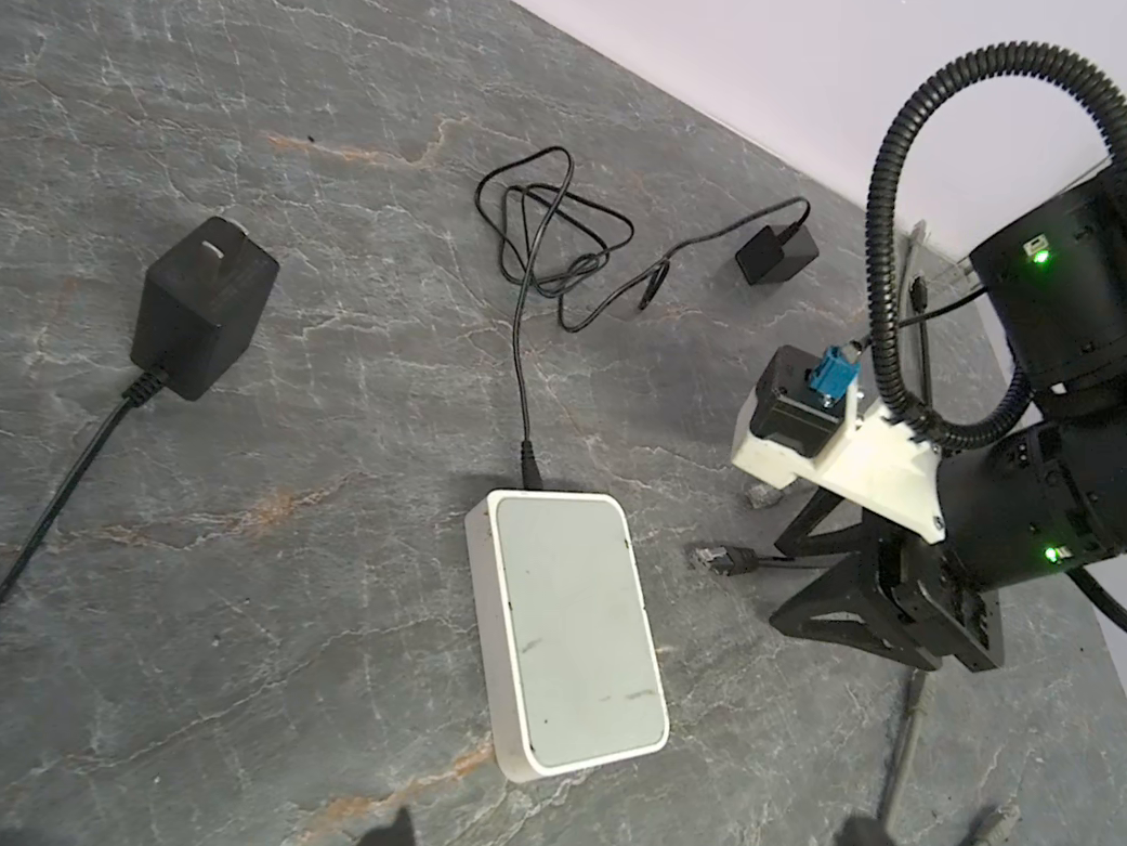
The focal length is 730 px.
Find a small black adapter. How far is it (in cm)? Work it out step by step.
Location: (215, 276)
Edges: (144, 368), (254, 244)
Apparent size = sqrt((254 - 144)^2 + (368 - 244)^2) = 166 px
Physical size: about 5.7 cm
Distance = focal length * physical size / apparent size = 730 * 5.7 / 166 = 25.1 cm
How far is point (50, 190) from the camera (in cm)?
26.3
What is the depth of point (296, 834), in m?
0.229
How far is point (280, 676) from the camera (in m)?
0.245
